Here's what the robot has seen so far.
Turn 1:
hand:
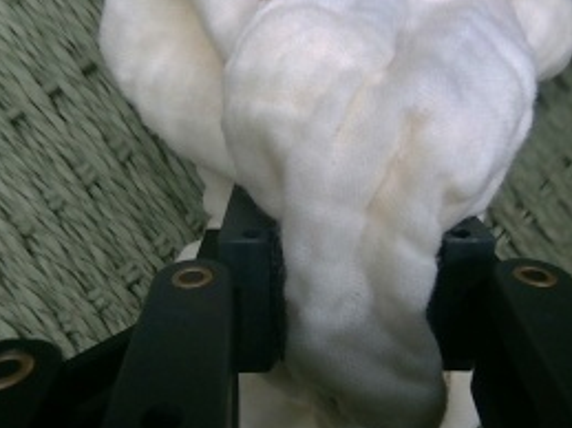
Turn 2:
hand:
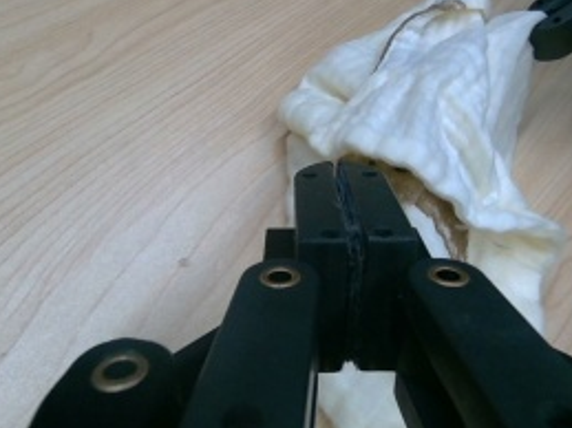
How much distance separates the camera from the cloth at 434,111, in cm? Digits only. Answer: 16.2
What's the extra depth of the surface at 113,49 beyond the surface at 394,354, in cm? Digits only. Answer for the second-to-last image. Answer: 2.1
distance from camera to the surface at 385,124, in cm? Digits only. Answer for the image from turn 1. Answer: 7.4
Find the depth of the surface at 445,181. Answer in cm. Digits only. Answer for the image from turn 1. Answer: 7.3
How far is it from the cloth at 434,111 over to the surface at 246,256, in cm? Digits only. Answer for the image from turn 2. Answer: 8.6
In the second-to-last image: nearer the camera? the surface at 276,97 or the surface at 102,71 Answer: surface at 276,97
